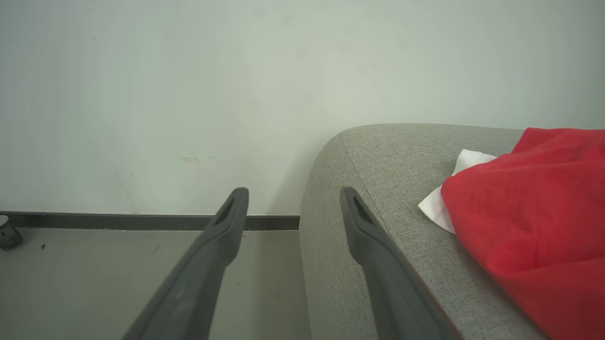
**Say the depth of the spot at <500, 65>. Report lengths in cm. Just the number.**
38.4

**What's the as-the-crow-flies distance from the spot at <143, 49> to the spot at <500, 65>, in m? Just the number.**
0.595

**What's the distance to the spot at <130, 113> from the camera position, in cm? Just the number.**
40.2

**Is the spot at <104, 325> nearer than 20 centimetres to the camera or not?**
Nope.

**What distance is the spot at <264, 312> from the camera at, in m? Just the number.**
0.454

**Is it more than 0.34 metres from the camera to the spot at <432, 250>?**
Nope.

